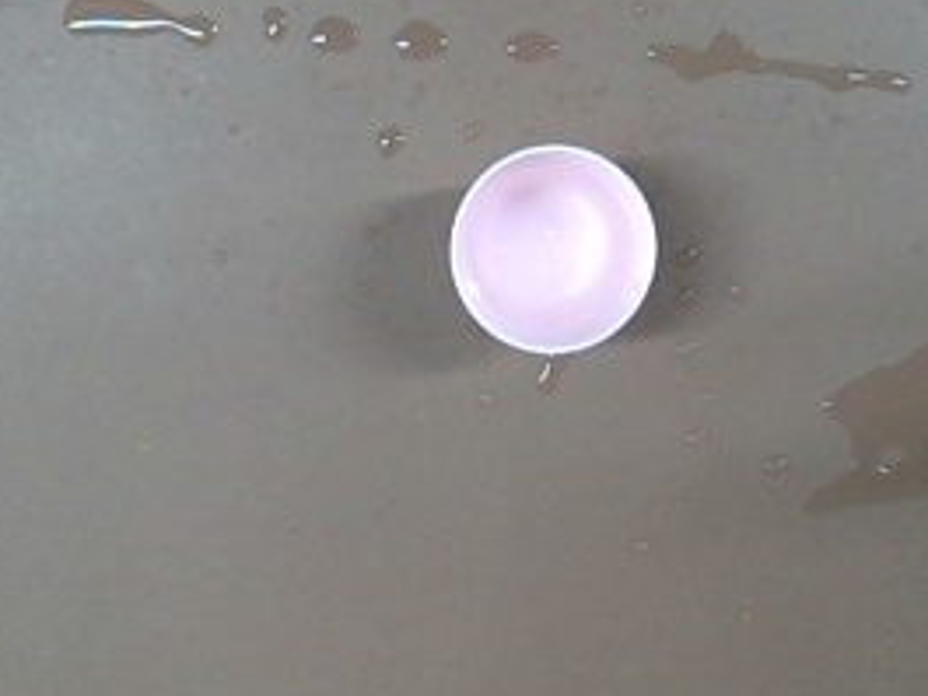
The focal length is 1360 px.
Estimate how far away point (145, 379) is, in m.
0.597
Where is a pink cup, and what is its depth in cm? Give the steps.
Position in the image: (558, 229)
Edges: (449, 248), (656, 248)
Apparent size = 656 − 449 = 207 px
Physical size ≈ 8.5 cm
Distance from the camera = focal length × physical size / apparent size = 1360 × 8.5 / 207 = 55.8 cm
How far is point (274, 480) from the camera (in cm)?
60.3
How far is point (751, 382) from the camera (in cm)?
59.4
